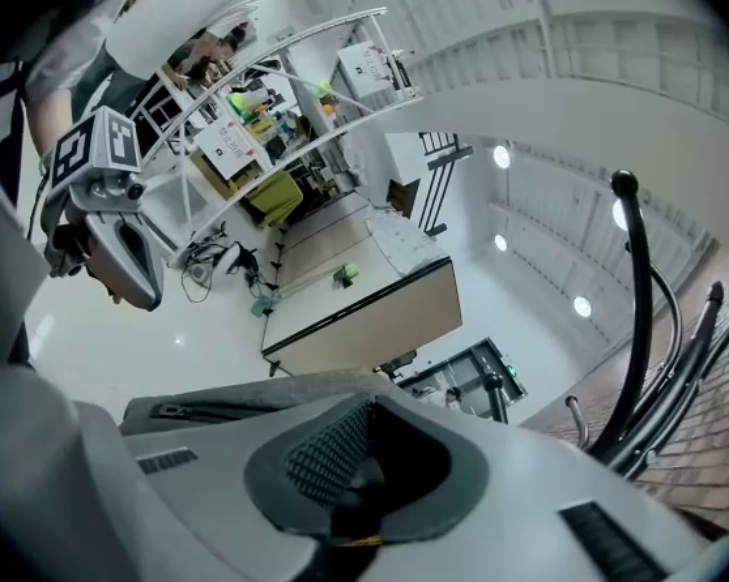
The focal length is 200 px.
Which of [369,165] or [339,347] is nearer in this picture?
[339,347]

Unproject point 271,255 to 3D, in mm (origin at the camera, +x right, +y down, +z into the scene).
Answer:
(-1249, -484, 2520)

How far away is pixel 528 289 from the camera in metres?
4.114

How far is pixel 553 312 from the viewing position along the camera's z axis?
3500 millimetres

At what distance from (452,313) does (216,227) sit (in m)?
2.348

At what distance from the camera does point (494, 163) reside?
3.662m

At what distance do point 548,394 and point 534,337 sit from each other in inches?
51.34

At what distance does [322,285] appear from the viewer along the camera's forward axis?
178.9 cm

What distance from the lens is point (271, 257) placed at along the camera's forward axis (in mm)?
2514

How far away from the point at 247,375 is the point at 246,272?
105.0cm

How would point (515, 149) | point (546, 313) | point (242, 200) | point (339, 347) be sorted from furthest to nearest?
point (546, 313)
point (515, 149)
point (242, 200)
point (339, 347)

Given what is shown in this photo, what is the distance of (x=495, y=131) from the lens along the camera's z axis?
0.892 m

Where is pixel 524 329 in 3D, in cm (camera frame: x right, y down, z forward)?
(365.2, 86.1, 366.4)

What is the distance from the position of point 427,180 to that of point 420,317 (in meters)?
3.022

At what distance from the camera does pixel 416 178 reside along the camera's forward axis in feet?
9.919

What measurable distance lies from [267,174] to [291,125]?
3.554 feet

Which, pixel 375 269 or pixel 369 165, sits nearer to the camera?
pixel 375 269

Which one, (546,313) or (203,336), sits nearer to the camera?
(203,336)

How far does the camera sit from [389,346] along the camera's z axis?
5.531ft

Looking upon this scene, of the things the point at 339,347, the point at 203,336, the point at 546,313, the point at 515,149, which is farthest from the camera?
the point at 546,313

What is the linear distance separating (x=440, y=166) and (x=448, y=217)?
5.143ft

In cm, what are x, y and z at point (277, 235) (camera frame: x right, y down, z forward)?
(-135.5, -86.7, 292.7)

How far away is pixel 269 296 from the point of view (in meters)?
2.072
